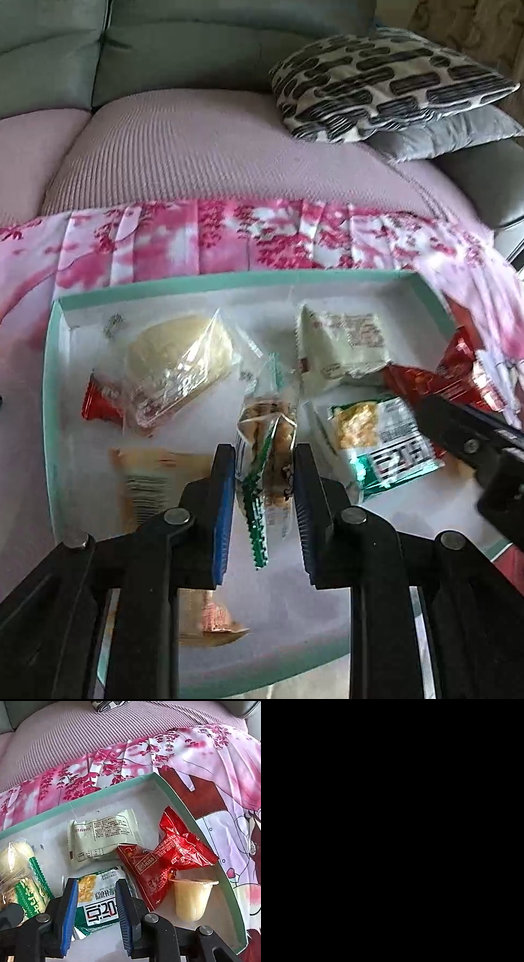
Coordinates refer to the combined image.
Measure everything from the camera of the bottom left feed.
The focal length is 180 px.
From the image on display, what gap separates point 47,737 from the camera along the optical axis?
394 mm

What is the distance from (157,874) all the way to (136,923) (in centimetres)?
8.1

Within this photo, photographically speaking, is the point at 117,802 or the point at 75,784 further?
the point at 75,784

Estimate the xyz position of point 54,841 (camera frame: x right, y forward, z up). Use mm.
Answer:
(-99, 223, -14)

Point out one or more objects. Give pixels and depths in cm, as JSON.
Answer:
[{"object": "jelly cup", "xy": [192, 899], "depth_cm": 13.8}, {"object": "red packet", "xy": [165, 863], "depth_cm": 14.6}, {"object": "pink-covered grey sofa", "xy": [62, 724], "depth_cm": 41.0}, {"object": "green-white corn packet", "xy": [100, 899], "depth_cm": 15.4}]

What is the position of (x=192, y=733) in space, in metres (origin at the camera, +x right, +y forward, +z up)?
(0.135, 0.319, 0.196)

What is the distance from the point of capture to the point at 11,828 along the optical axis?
0.214 metres

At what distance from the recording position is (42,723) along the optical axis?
0.466 metres

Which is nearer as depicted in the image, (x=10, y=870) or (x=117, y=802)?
(x=10, y=870)

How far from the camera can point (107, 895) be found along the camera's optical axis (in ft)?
0.511

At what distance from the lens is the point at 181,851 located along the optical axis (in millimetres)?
149

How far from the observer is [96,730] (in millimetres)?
365

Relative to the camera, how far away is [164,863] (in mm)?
147

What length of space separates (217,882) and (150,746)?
0.261m

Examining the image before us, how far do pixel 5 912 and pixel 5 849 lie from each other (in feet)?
0.311

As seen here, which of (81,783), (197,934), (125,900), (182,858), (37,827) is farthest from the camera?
(81,783)

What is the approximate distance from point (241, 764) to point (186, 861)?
23.8 cm

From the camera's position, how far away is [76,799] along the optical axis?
0.736ft
